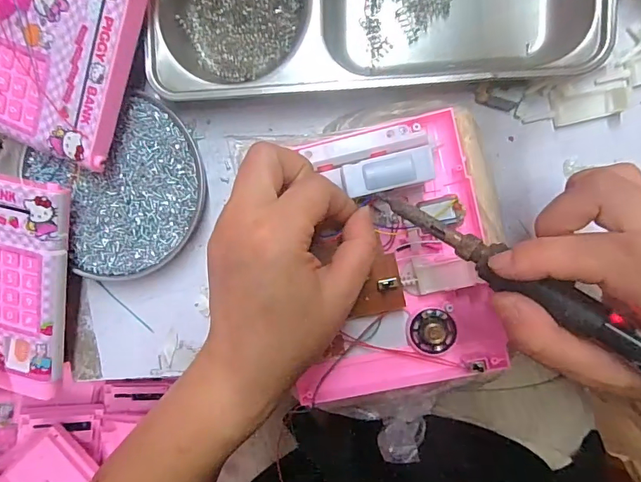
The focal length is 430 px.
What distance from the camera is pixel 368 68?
30.7cm

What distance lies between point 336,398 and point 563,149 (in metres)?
0.225

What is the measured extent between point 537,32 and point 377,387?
10.10 inches

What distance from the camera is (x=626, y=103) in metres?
0.301

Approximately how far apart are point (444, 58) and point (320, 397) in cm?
24.3

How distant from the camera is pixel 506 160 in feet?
1.036

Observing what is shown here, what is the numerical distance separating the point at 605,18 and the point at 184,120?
26.8 centimetres

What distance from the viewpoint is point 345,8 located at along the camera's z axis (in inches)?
11.79

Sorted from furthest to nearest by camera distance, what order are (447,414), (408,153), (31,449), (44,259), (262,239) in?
(31,449)
(447,414)
(44,259)
(408,153)
(262,239)

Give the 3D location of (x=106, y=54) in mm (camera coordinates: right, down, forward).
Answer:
(-131, -113, 254)

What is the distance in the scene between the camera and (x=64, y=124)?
26.6cm

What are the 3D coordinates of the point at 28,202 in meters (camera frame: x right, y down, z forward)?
(-0.193, -0.025, 0.268)

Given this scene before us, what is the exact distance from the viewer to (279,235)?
0.204 meters

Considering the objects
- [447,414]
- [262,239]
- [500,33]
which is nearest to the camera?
[262,239]

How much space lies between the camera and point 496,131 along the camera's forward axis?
0.313 metres

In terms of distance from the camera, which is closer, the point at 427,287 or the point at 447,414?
the point at 427,287

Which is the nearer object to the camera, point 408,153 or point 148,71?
point 408,153

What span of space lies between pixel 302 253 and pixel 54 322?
8.17 inches

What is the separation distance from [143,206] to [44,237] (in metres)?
0.068

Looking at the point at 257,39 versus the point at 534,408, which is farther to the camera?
the point at 534,408

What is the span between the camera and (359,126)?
288 millimetres

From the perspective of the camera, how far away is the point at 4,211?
0.272 metres

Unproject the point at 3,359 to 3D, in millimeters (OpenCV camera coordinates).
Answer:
(-236, 88, 298)
